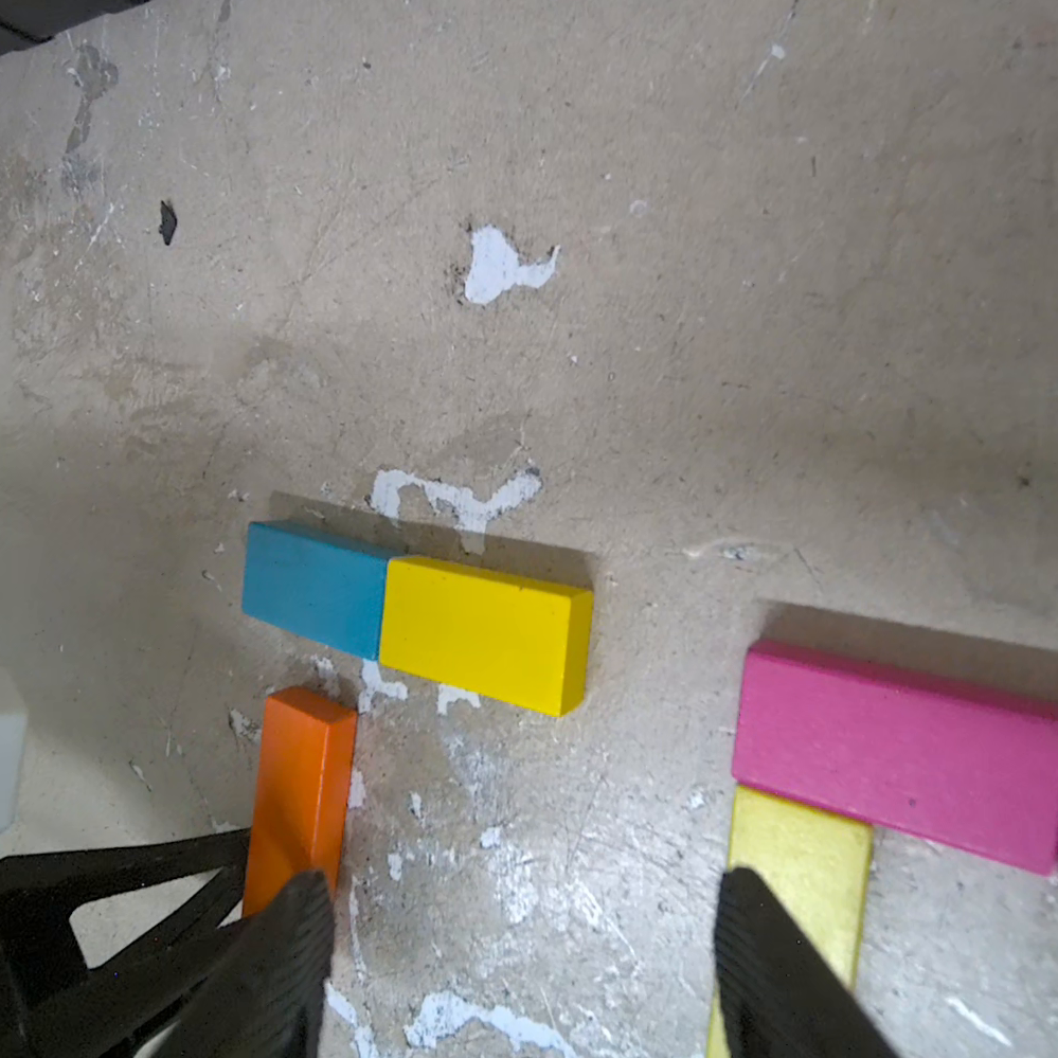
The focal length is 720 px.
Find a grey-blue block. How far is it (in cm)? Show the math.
Location: (311, 575)
Endpoints: (301, 635), (329, 533)
Span in the image = √((329 − 301)² + (635 − 533)²) = 106 px
Actual span ≈ 3.2 cm
Depth = focal length × actual span ÷ span in the image = 720 × 3.2 ÷ 106 = 21.7 cm
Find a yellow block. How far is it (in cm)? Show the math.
Location: (488, 632)
Endpoints: (473, 691), (497, 572)
Span in the image = √((497 − 473)² + (691 − 572)²) = 121 px
Actual span ≈ 3.2 cm
Depth = focal length × actual span ÷ span in the image = 720 × 3.2 ÷ 121 = 19.0 cm
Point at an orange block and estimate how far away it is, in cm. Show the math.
Location: (311, 730)
Endpoints: (255, 800), (347, 810)
Span in the image = √((347 − 255)² + (810 − 800)²) = 93 px
Actual span ≈ 3.2 cm
Depth = focal length × actual span ÷ span in the image = 720 × 3.2 ÷ 93 = 24.8 cm
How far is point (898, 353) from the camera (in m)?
0.159
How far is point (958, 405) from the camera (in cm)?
15.4
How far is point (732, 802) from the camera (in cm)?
17.8
